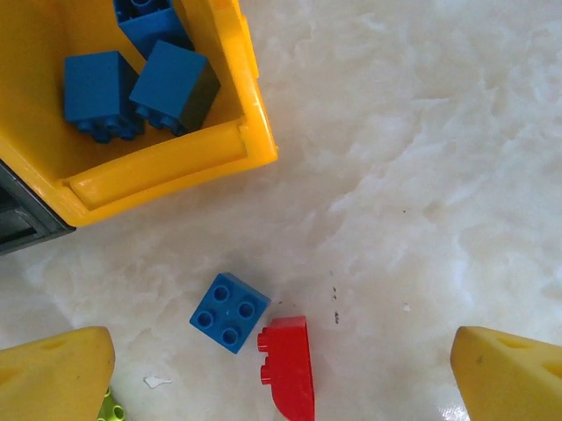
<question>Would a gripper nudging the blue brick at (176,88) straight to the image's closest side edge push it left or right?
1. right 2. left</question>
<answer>2</answer>
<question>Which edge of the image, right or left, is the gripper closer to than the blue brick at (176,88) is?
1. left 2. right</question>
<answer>2</answer>
